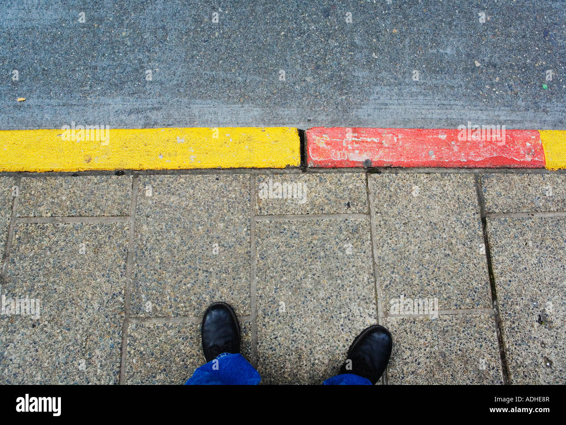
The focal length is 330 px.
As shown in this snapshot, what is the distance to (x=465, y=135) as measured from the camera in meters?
2.62

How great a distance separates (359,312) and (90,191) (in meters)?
2.09

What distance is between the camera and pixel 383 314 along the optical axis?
2303 millimetres

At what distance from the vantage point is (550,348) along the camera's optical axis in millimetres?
2302

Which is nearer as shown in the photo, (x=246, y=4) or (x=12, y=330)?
(x=12, y=330)

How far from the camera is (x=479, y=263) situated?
241 centimetres

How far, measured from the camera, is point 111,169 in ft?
8.02

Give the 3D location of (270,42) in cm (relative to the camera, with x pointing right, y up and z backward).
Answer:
(-10, 138, -273)

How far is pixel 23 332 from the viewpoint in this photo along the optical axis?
2202mm

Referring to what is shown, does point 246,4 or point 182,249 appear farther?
point 246,4

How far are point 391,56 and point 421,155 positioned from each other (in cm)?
88

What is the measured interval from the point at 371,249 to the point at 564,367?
59.8 inches

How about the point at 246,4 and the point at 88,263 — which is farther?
the point at 246,4

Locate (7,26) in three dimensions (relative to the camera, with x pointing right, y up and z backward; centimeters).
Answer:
(-225, 151, -273)

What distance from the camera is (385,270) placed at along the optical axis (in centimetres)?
236

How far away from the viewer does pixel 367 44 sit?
9.06 ft

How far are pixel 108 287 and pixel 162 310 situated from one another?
1.34 feet

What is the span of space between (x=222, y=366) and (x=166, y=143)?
1.60 metres

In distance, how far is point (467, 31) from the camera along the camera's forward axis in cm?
284

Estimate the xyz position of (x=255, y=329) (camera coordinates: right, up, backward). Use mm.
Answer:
(-184, -797, -2271)

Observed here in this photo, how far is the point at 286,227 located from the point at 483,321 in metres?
1.52
